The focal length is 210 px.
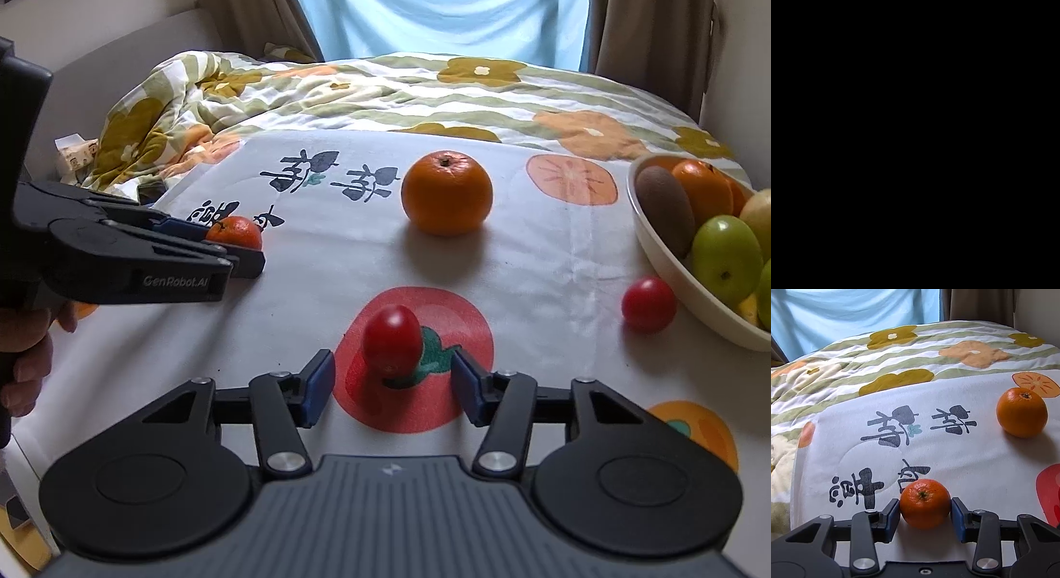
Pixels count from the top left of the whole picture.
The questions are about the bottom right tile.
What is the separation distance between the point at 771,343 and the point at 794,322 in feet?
0.72

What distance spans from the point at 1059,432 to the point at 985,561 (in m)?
0.22

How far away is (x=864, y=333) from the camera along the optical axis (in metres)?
1.13

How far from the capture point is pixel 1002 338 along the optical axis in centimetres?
94.2

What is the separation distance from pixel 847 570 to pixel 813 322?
1593 mm

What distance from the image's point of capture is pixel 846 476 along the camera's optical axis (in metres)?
0.20

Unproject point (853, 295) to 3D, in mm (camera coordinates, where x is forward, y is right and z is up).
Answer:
(1172, -430, 967)

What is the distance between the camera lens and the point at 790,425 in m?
0.63

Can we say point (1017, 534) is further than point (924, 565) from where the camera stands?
Yes

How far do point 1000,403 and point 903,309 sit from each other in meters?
1.44

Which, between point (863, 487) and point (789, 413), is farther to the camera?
point (789, 413)

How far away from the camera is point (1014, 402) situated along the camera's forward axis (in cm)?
19.4

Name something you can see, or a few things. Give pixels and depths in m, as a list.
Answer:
- floral quilt (775, 396): 0.772 m
- small tangerine (924, 503): 0.131 m
- white printed cloth (957, 446): 0.212 m

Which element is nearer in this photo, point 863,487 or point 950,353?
point 863,487

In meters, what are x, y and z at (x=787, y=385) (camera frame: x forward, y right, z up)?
(0.799, -0.577, 0.229)

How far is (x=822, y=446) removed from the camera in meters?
0.23

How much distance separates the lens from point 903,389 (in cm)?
30.5

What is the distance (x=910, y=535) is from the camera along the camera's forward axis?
0.15 metres
